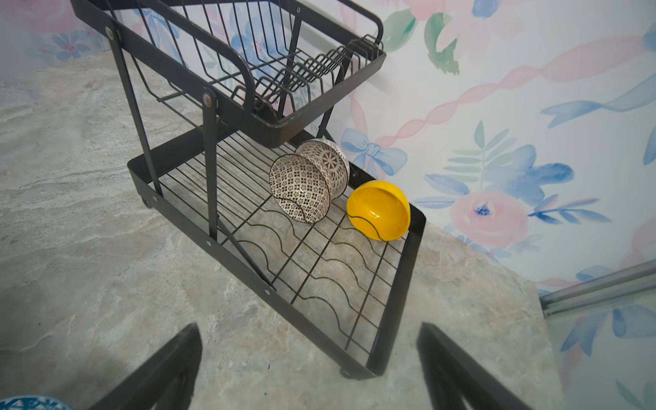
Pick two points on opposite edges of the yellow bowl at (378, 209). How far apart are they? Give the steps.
Actual span ≈ 10.8 cm
Edges: (365, 183), (393, 240)
Span in pixels = √((393 - 365)² + (240 - 183)²) = 64 px
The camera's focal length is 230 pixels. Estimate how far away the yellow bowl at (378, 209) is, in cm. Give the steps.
Depth = focal length × actual span / span in pixels = 230 × 10.8 / 64 = 38.8 cm
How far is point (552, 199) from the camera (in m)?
0.404
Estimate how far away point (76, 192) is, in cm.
33.7
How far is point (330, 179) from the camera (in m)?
0.352
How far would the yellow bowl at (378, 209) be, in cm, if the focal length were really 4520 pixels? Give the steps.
Depth = focal length × actual span / span in pixels = 4520 × 10.8 / 64 = 762.8 cm
